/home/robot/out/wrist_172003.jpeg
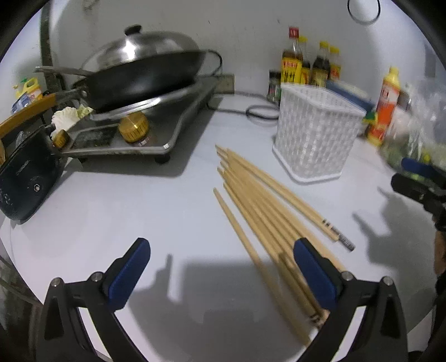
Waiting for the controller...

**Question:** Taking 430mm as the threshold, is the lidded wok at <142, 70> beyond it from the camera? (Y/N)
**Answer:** N

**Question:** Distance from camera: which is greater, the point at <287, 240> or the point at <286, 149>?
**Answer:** That's the point at <286, 149>.

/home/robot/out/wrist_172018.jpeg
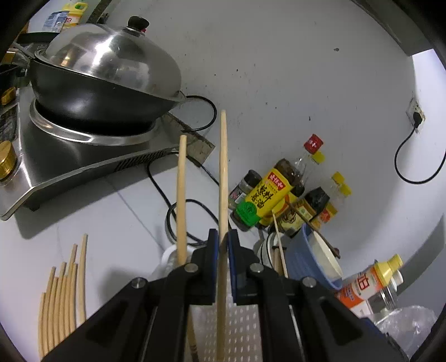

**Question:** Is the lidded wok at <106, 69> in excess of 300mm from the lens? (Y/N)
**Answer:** N

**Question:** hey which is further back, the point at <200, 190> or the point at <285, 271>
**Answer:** It's the point at <200, 190>.

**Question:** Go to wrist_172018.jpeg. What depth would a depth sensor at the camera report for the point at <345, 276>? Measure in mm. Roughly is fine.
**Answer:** Looks like 477mm.

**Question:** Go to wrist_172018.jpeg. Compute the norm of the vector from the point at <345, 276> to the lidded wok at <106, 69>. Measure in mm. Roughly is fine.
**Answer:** It's about 860mm.

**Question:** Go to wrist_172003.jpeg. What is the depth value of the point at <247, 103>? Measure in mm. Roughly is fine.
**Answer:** Depth: 470mm.

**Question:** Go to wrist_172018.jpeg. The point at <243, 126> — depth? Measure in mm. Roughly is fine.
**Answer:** It's 430mm away.

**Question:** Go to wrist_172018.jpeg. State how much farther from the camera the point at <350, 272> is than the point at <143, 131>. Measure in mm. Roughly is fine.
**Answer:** It's 209mm farther away.

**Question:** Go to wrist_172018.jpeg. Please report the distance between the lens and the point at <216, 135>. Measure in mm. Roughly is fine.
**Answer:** The depth is 460mm.

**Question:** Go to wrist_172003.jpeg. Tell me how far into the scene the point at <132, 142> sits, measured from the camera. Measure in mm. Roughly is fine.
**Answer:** 195mm, roughly.

